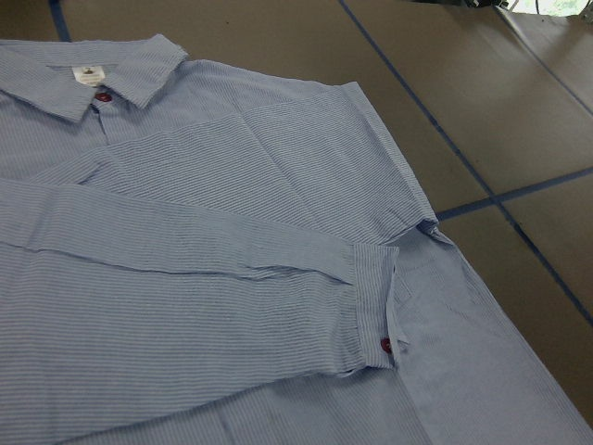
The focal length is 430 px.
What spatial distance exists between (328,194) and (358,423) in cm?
20.7

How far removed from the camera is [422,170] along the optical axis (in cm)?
49.5

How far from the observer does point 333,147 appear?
460mm

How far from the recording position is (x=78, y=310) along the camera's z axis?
0.276 metres

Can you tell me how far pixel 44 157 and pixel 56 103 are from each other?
5.3cm

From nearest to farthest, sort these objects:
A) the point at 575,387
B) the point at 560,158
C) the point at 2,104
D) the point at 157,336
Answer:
the point at 157,336 < the point at 2,104 < the point at 575,387 < the point at 560,158

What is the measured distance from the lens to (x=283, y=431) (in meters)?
0.278

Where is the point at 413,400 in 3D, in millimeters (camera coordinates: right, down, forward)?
(88, 133, 326)

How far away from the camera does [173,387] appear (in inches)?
10.60

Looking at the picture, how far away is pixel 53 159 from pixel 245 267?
17.2 centimetres

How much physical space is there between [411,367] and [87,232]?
268mm

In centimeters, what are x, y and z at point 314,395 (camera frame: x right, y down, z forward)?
(1.2, 11.8, 29.8)

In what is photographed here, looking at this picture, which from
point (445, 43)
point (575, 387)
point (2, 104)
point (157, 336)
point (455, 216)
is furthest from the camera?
point (445, 43)

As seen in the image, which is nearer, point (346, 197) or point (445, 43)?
point (346, 197)

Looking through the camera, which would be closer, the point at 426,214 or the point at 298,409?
the point at 298,409

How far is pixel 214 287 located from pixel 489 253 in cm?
29.9

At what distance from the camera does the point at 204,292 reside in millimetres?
311

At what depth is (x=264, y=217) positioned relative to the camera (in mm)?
376

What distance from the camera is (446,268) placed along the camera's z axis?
1.365 ft

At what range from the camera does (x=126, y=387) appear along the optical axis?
0.260 m

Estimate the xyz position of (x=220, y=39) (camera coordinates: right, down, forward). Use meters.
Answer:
(-0.088, -0.215, 0.499)

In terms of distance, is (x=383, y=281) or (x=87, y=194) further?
(x=383, y=281)

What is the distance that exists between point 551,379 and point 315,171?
0.950 ft
